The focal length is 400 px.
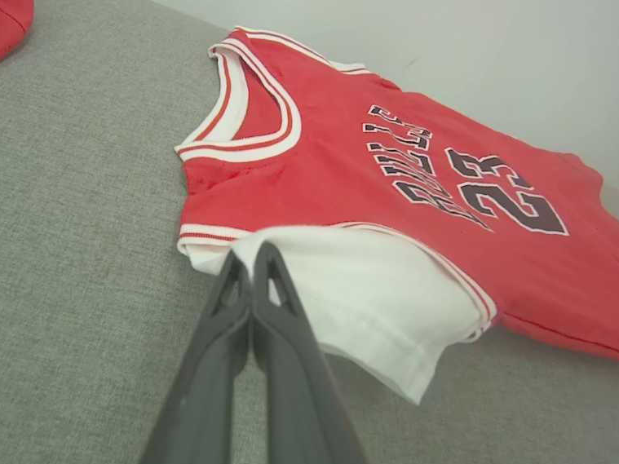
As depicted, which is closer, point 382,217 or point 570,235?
point 382,217

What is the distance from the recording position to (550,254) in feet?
1.046

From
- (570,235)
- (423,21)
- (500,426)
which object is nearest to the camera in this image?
(500,426)

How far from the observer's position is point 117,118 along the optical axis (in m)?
0.231

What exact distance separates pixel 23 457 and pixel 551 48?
75.2cm

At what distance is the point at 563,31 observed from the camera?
610 mm

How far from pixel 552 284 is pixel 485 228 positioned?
0.178 feet

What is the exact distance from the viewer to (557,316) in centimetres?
25.3

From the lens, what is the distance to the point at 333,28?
0.578 metres

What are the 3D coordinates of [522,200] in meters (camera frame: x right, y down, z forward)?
(0.177, -0.026, 0.366)

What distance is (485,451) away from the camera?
0.208 m

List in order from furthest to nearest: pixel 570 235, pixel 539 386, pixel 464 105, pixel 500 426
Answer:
pixel 464 105
pixel 570 235
pixel 539 386
pixel 500 426

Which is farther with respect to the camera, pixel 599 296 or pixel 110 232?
pixel 599 296

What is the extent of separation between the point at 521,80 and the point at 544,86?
0.040 m

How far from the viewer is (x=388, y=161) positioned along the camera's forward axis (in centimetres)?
31.6

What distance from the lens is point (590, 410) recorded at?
258 millimetres

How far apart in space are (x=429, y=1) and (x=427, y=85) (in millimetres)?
118

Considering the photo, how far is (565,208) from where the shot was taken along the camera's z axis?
0.392 m

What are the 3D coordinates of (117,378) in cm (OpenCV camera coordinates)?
(-7.8, 6.0, 15.0)

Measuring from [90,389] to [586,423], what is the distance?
275mm

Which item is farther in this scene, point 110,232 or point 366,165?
point 366,165

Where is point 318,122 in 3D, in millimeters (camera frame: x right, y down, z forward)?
(6, -84, 314)

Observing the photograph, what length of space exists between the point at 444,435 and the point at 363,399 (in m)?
0.046
